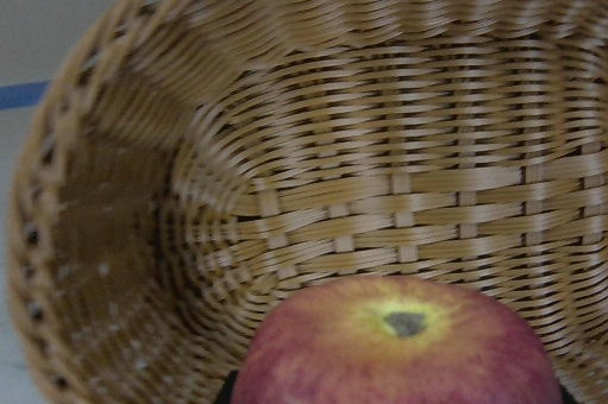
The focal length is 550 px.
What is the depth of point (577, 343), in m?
0.292
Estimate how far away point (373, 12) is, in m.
0.235
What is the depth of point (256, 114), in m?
0.248
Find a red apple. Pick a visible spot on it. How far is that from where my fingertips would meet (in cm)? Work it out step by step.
Where the fingertips would meet: pixel (385, 389), depth ≈ 16.0 cm
Red apple: pixel (373, 374), depth ≈ 10.1 cm
Ahead = object depth − fingertip depth = 10.1 − 16.0 = -5.9 cm
Right of the fingertips ≈ -0.7 cm
Down from the fingertips ≈ -2.4 cm
Distance = √(ahead² + right² + down²) = √((-5.9)² + (-0.7)² + (-2.4)²) = 6.4 cm
